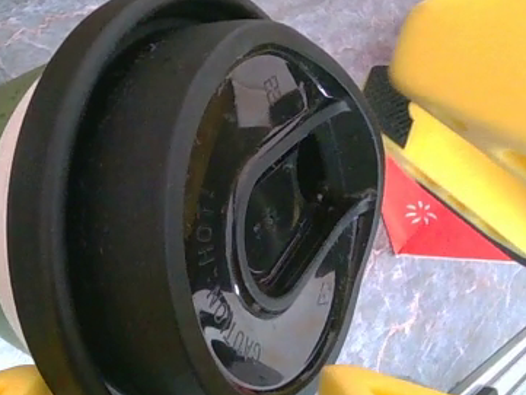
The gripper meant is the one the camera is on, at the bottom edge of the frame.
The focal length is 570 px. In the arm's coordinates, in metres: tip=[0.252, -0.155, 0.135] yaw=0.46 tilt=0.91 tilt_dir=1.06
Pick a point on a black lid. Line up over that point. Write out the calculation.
Black lid: at (219, 159)
Going straight down, the gripper lands at: (185, 391)
Error right in the image ≈ 0.005 m
Error up in the image ≈ 0.038 m
Image right, in the arm's axes = (cos(yaw), sin(yaw)) = (cos(0.46), sin(0.46)) = (0.896, 0.444)
Image up, in the arm's axes = (-sin(yaw), cos(yaw)) = (-0.444, 0.896)
Move = error right * image right + error up * image up = 0.005 * (0.896, 0.444) + 0.038 * (-0.444, 0.896) = (-0.012, 0.036) m
New position = tip + move = (0.252, -0.155) + (-0.012, 0.036) = (0.240, -0.119) m
Distance to move = sqrt((-0.012)^2 + 0.036^2) = 0.038 m
Already lined up (within 0.02 m)? 0.038 >= 0.02, so no
